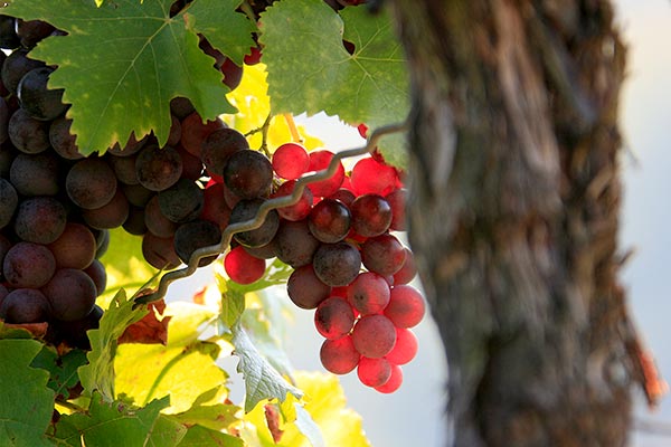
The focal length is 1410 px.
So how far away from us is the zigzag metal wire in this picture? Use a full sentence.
In camera coordinates, the zigzag metal wire has a depth of 50.8 cm.
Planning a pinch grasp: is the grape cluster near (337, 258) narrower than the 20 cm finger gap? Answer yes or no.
yes
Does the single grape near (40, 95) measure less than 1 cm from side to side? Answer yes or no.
no
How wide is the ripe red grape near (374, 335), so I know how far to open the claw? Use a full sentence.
The true width of the ripe red grape near (374, 335) is 1.7 cm.
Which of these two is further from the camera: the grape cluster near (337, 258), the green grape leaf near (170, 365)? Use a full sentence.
Comparing the green grape leaf near (170, 365) and the grape cluster near (337, 258), the more distant object is the green grape leaf.
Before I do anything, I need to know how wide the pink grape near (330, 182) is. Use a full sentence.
The true width of the pink grape near (330, 182) is 1.8 cm.
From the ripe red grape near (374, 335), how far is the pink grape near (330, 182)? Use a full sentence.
A straight line from the ripe red grape near (374, 335) to the pink grape near (330, 182) would be 6.4 cm long.
